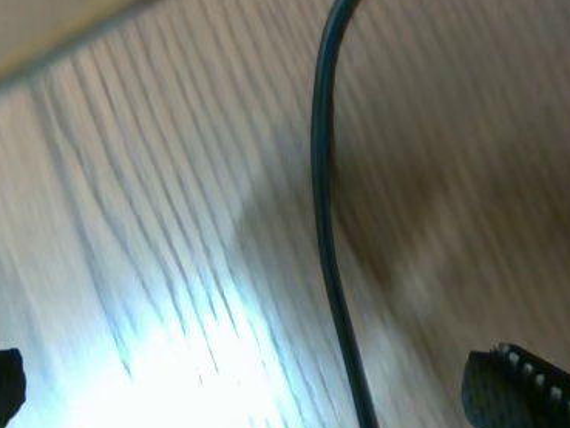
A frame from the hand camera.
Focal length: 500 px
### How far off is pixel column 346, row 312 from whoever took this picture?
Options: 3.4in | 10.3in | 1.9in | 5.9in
5.9in

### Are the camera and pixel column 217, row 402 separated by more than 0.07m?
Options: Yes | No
Yes

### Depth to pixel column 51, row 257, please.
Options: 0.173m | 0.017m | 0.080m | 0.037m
0.173m

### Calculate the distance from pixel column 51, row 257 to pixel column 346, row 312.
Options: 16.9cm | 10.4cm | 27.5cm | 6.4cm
10.4cm

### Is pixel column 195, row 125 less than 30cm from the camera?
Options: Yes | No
Yes

